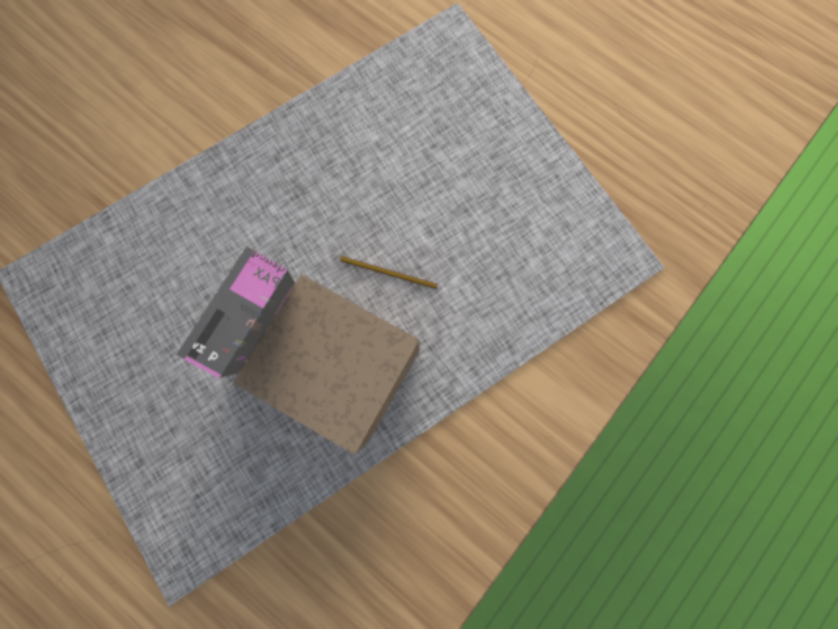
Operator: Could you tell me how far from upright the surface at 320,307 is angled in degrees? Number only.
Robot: 90
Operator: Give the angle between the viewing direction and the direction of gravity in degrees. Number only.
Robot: 10
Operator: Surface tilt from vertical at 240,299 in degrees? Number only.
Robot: 78
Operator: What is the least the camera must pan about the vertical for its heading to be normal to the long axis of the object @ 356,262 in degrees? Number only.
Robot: 17
